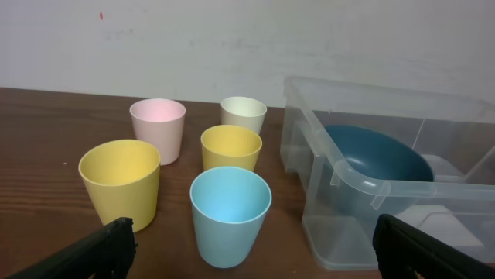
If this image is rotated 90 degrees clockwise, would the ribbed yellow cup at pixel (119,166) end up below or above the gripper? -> above
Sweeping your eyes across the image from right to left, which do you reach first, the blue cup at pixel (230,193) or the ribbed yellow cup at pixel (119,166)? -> the blue cup
